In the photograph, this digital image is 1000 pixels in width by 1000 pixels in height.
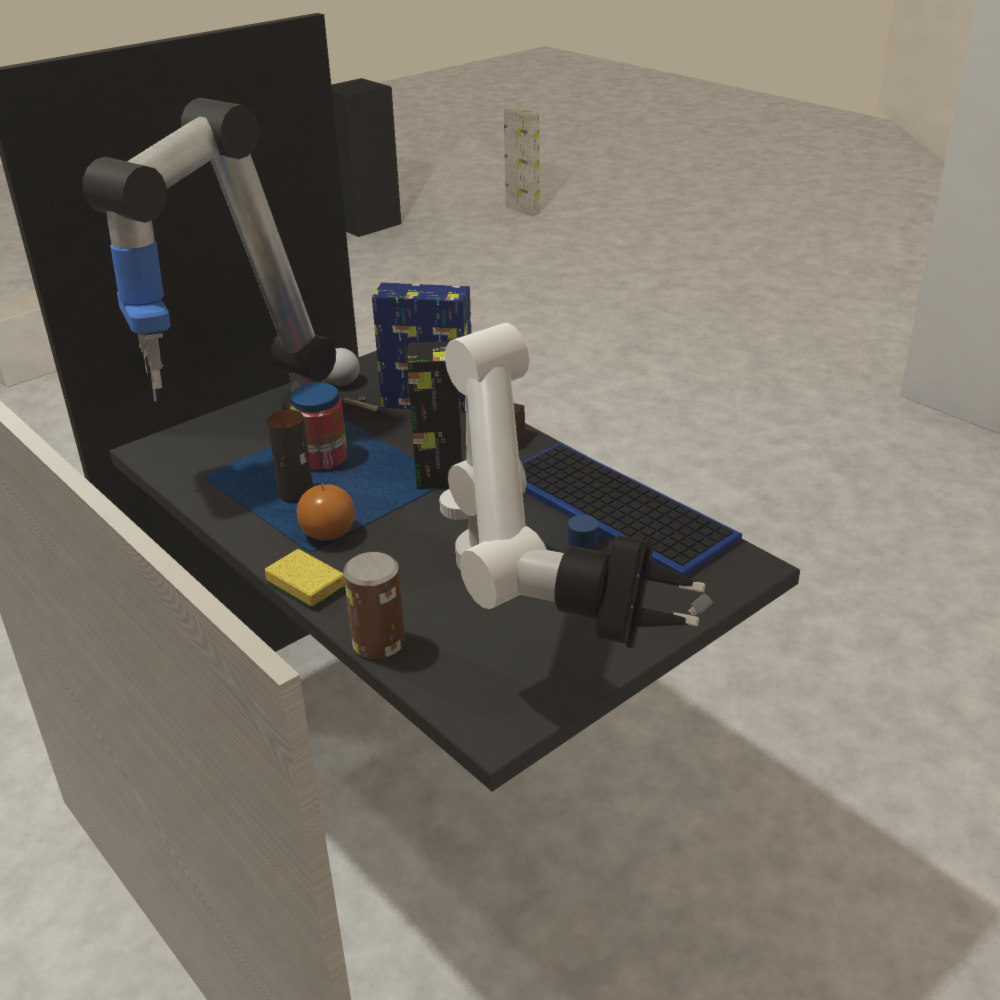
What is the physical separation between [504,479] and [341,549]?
39.3cm

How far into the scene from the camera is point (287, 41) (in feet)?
6.184

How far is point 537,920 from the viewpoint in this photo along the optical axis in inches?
73.26

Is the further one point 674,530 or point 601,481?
point 601,481

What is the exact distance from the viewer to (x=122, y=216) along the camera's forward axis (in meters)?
1.474

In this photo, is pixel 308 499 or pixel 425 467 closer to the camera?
pixel 308 499

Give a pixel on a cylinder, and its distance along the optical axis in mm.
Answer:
(583, 532), 1568 mm

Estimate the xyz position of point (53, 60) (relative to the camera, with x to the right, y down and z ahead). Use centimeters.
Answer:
(-65.1, -64.1, 165.6)

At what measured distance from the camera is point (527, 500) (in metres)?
1.698

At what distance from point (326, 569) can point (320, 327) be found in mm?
781

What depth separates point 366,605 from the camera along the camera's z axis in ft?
4.445

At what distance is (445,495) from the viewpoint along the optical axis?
1.679m

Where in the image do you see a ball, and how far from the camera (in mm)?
(344, 368), 1978 mm

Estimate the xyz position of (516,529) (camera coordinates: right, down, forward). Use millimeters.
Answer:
(19, 33, 1278)

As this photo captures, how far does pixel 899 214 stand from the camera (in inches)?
181.66

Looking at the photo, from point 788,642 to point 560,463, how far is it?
92.5 cm

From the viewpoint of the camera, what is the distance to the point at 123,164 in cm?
145.8

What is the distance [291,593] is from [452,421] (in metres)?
0.354

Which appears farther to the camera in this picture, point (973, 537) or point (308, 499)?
point (973, 537)
